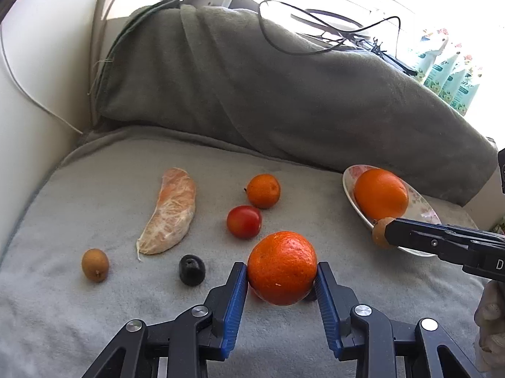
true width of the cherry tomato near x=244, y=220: 0.032 m
